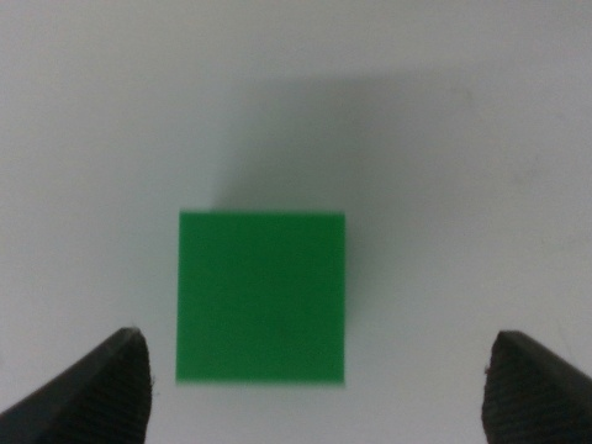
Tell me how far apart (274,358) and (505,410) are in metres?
0.07

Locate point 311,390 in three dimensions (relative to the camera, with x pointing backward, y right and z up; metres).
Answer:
(-0.210, 0.006, -0.063)

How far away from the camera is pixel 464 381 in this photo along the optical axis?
0.21 m

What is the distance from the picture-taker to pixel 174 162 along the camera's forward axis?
8.24 inches

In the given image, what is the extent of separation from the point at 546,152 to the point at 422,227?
0.06m

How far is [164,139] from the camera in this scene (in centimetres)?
20.9

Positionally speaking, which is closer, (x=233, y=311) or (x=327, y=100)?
(x=233, y=311)

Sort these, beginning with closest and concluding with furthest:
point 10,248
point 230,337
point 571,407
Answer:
point 571,407 → point 230,337 → point 10,248

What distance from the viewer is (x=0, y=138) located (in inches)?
8.22

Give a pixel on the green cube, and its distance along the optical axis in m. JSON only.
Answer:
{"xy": [260, 296], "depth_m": 0.165}

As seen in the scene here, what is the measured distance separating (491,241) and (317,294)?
80mm

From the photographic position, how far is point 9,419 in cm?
7.8

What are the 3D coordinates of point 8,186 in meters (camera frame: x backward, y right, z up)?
(-0.208, -0.108, 0.013)

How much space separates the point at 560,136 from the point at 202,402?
0.17 meters

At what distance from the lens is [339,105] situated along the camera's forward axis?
214mm

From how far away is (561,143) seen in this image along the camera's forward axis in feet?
0.70

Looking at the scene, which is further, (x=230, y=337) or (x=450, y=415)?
(x=450, y=415)

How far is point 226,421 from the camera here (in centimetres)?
20.9
